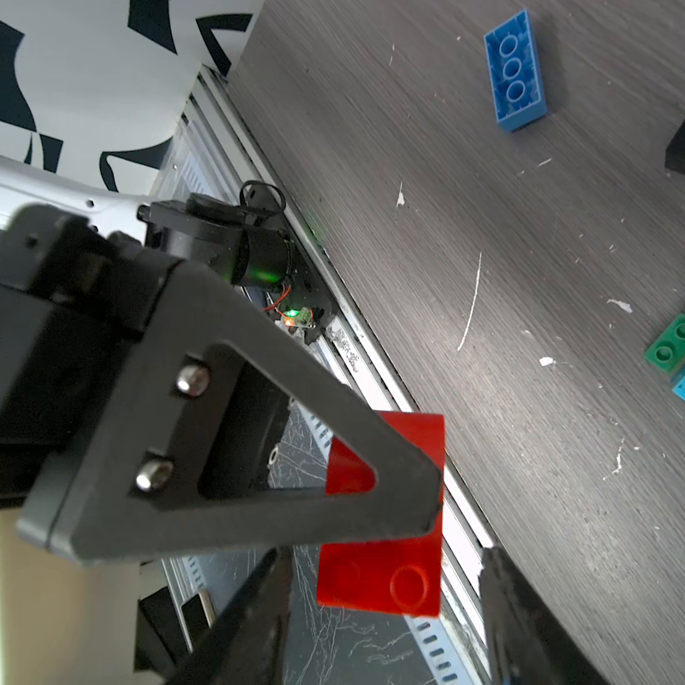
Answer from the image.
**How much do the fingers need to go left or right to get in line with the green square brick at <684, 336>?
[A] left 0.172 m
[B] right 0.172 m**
B

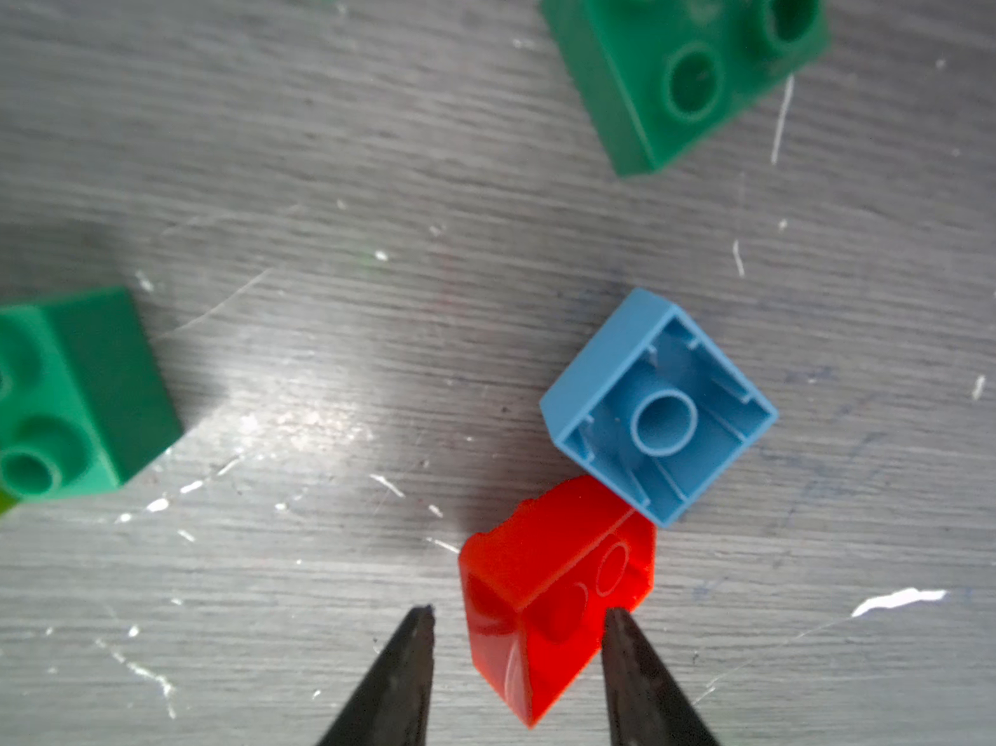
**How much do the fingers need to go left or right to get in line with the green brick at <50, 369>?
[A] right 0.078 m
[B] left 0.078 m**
B

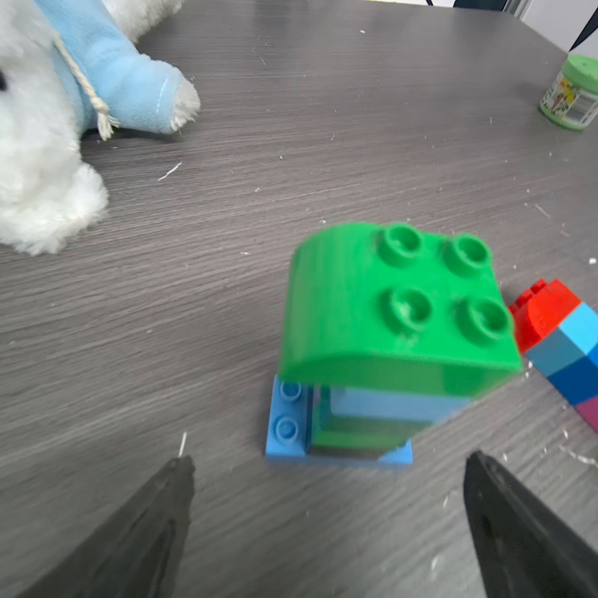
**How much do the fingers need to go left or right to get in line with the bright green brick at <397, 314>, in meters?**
right 0.013 m

